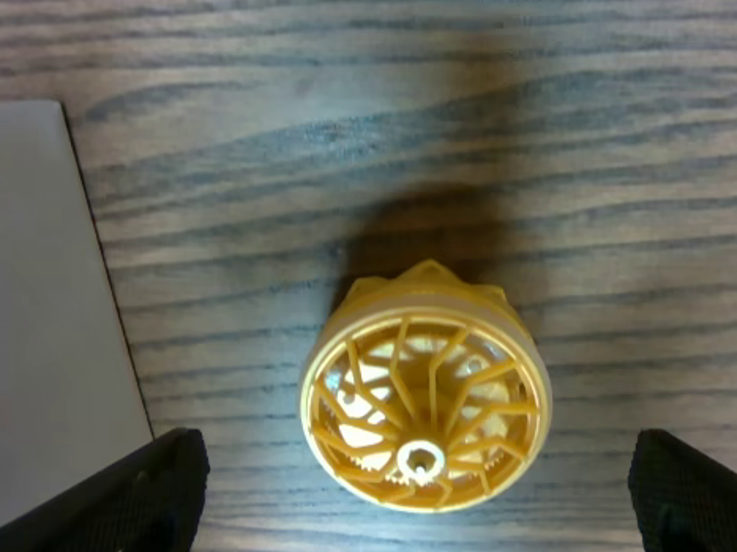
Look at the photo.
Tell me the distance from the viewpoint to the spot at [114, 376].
12.8 cm
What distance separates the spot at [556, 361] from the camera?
12.2 cm
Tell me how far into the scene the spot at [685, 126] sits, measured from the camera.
9.8 cm
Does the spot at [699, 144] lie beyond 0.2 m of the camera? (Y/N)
N
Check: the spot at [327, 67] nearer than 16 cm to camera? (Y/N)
Y
